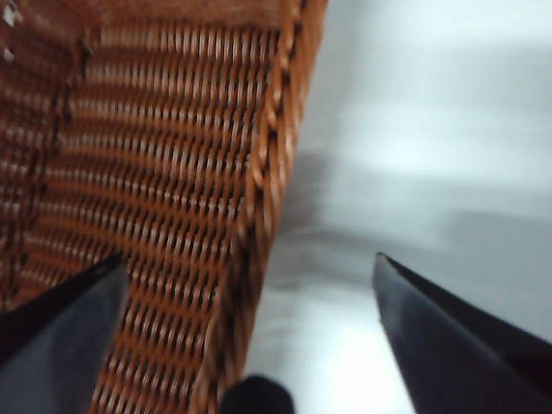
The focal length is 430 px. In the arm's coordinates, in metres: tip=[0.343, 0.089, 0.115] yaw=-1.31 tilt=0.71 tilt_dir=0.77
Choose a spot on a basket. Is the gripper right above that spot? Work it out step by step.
Basket: at (121, 111)
Going straight down, the gripper lands at: (322, 286)
Gap right in the picture ≈ -0.112 m
Gap up in the picture ≈ 0.097 m
Picture right, in the arm's axes = (cos(yaw), sin(yaw)) = (cos(-1.31), sin(-1.31)) = (0.258, -0.966)
Picture up, in the arm's axes = (-sin(yaw), cos(yaw)) = (0.966, 0.258)
Move = gap right × picture right + gap up × picture up = -0.112 × (0.258, -0.966) + 0.097 × (0.966, 0.258) = (0.065, 0.133) m
New position = tip + move = (0.343, 0.089) + (0.065, 0.133) = (0.408, 0.222) m
Length of the move = √(0.065² + 0.133²) = 0.148 m
Lined up (within 0.02 m)? 0.148 ≥ 0.02, so no
